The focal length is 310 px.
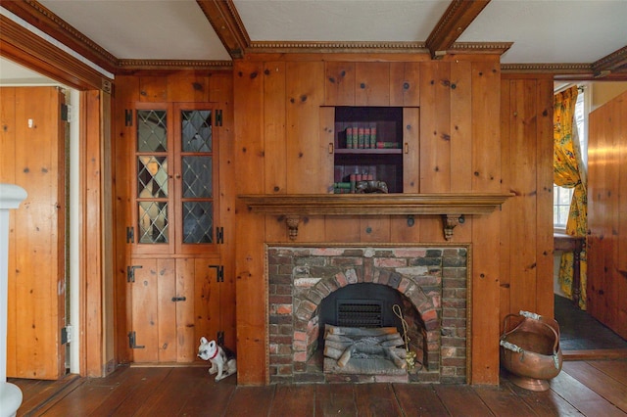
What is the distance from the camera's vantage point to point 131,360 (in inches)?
95.0

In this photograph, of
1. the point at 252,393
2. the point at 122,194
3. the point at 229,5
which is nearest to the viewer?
the point at 229,5

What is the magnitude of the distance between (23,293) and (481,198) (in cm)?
320

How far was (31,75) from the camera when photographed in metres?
2.24

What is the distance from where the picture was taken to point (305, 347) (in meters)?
2.16

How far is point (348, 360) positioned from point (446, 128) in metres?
1.74

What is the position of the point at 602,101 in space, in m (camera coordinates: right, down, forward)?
(3.00, -1.11, 3.23)

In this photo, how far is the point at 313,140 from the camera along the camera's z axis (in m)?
2.11

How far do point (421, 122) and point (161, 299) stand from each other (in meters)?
2.32

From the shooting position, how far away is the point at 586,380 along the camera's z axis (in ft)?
7.16

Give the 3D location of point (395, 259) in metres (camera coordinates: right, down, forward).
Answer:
(0.56, 0.35, 2.14)

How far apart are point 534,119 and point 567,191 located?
216cm

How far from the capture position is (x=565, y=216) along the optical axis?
13.1 ft

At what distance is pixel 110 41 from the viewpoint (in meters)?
2.06

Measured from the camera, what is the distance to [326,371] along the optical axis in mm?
2148

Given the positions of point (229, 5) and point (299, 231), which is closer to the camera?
point (229, 5)

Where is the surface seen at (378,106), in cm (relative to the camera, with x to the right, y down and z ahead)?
(44, -70, 212)

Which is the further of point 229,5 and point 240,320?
point 240,320

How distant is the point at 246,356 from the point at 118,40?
2.28 metres

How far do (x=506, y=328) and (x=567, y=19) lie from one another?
213cm

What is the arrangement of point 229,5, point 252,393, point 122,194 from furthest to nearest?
point 122,194 > point 252,393 > point 229,5

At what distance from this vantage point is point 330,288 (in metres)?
2.16
